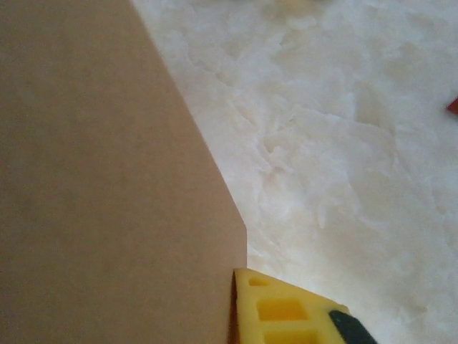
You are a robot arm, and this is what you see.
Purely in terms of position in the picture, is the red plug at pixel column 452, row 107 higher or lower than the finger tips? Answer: The red plug at pixel column 452, row 107 is higher in the picture.
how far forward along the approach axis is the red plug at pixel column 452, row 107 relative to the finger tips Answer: The along-axis distance from the fingertips to the red plug at pixel column 452, row 107 works out to 14.9 centimeters.
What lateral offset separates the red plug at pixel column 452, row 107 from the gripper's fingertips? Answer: The left/right displacement of the red plug at pixel column 452, row 107 relative to the tool tip is 17.5 centimeters right.
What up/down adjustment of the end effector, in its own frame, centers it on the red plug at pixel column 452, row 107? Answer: The TCP, moving up or down in the end effector's frame to center on the red plug at pixel column 452, row 107, needs to go 2.5 centimeters up.
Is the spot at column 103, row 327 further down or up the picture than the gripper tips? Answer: In the picture, the spot at column 103, row 327 appears further down.
